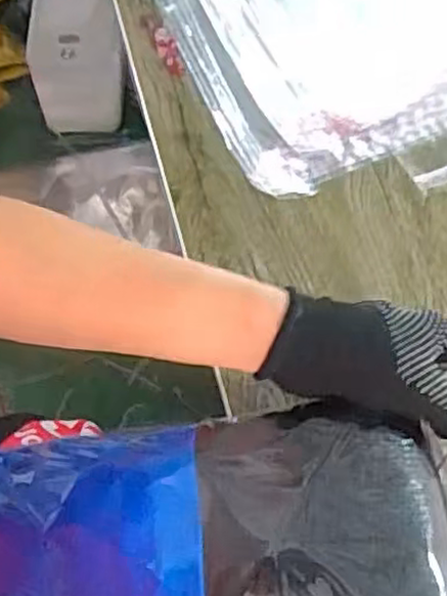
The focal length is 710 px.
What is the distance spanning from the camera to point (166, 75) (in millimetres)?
593

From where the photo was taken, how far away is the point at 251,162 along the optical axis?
0.552 meters

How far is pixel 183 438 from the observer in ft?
1.292

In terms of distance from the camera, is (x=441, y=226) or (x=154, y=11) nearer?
(x=441, y=226)

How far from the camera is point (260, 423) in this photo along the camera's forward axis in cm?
38.8

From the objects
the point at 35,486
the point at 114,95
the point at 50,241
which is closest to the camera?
the point at 50,241

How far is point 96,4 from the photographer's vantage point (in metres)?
1.070

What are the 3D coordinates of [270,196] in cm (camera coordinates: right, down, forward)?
(3.3, -7.1, 53.7)

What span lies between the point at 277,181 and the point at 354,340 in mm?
205

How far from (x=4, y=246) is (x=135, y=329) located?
0.262ft

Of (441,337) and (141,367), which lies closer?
(441,337)

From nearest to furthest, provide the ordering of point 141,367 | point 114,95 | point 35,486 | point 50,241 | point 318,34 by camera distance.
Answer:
1. point 50,241
2. point 35,486
3. point 318,34
4. point 141,367
5. point 114,95

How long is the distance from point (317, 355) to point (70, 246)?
0.461 ft

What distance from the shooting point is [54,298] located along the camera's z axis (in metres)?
0.373

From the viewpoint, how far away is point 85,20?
1.070 m

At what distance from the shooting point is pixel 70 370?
0.952m

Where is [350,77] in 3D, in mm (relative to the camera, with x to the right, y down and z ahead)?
(98, -169, 605)

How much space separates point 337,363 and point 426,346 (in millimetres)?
47

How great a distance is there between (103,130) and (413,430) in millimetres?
836

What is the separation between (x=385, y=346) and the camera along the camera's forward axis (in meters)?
0.367

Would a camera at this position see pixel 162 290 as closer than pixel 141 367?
Yes

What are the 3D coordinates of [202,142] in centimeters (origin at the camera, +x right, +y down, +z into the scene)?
(-1.8, -11.4, 56.4)

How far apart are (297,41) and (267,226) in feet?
0.576
